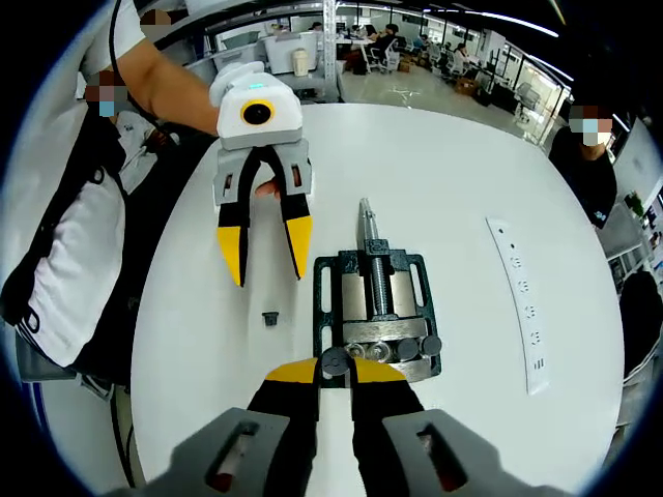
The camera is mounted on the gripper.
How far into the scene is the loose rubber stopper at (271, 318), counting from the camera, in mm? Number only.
227

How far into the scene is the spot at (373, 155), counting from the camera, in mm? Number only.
387

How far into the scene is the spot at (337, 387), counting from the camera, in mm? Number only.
197

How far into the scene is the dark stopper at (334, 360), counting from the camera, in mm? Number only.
123

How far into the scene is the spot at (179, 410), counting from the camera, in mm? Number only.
171

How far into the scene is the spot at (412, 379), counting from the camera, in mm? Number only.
166

